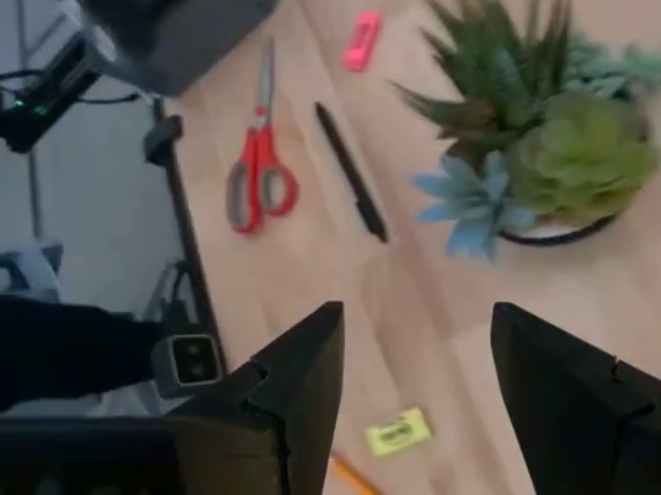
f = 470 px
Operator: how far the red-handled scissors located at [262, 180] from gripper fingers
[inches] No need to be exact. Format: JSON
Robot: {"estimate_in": 13}
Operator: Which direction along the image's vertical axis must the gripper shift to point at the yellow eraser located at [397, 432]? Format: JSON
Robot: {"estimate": "down"}
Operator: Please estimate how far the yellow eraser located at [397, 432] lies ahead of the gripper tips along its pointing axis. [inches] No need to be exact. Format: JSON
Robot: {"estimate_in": 6}
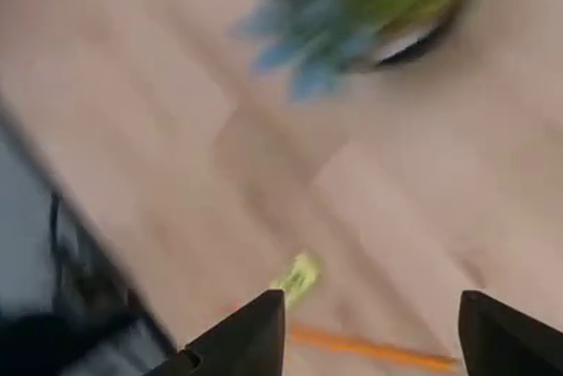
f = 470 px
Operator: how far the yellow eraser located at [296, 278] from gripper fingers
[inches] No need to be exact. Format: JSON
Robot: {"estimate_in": 9}
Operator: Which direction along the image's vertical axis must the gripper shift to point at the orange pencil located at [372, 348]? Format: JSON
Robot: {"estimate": "down"}
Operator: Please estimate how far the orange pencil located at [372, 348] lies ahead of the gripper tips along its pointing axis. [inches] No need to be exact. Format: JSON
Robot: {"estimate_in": 7}
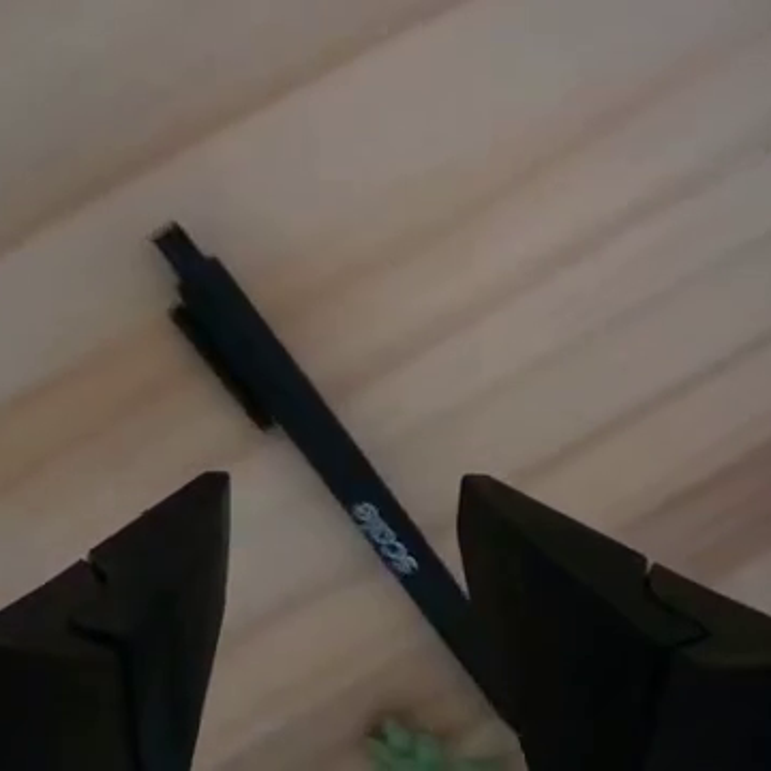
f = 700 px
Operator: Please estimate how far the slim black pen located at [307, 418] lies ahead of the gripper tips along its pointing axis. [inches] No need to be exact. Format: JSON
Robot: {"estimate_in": 1}
